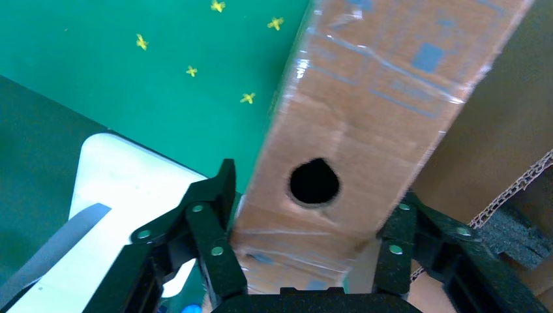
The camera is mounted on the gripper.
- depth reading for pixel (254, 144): 389 millimeters
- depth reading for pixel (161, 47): 338 millimeters
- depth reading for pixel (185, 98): 367 millimeters
